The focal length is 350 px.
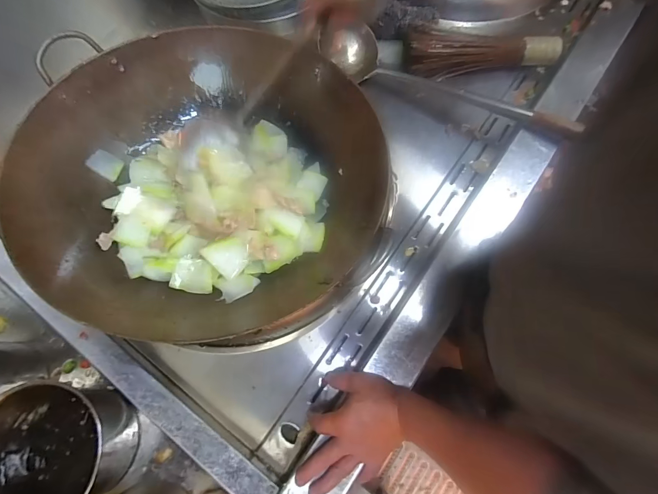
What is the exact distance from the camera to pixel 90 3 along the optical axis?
0.678 m

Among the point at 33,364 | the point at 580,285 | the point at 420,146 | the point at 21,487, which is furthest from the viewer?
the point at 420,146

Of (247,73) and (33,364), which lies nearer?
(33,364)

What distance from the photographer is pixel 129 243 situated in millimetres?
493

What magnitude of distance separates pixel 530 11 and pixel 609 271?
2.330ft

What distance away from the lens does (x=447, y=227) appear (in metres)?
0.582

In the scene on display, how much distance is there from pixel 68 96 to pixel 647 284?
68.4cm

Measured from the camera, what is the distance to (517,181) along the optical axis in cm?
55.3

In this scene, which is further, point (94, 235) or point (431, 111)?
point (431, 111)

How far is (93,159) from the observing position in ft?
1.718

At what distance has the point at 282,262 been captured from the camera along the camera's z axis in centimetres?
50.8

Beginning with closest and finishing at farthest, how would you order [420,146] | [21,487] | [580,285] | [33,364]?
[580,285] → [21,487] → [33,364] → [420,146]

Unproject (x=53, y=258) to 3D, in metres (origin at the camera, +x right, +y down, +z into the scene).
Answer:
(-0.334, 0.015, 0.423)

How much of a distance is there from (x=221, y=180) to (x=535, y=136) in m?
0.503

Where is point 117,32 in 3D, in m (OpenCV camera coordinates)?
(-0.436, -0.443, 0.720)

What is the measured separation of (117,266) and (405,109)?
1.820 ft

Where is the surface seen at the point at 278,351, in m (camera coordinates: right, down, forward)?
(-0.079, 0.164, 0.550)

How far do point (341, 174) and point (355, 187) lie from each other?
1.84 inches

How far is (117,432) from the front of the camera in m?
0.444

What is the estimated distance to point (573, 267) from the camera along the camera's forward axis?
0.906 feet

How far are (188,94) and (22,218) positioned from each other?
31.3cm

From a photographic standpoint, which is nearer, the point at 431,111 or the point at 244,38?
the point at 244,38

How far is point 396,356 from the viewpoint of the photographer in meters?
0.486
